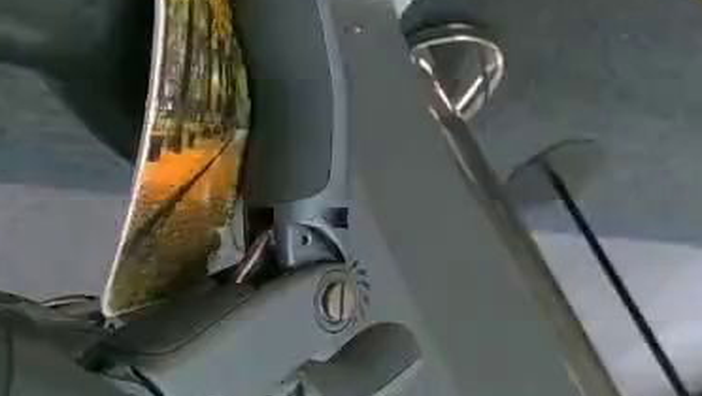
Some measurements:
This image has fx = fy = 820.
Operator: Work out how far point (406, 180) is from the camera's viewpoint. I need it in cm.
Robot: I'd estimate 117.4 cm.
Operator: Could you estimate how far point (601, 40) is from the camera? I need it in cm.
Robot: That's 186.2 cm.
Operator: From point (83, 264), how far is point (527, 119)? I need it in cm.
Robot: The distance is about 111.2 cm.
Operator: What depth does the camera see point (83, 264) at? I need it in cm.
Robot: Roughly 185.6 cm.
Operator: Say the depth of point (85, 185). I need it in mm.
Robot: 1622 mm, roughly.
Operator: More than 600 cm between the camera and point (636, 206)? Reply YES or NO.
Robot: NO
